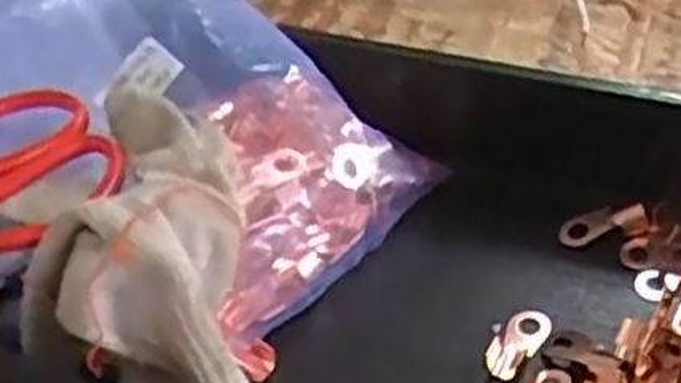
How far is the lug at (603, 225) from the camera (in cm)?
51.0
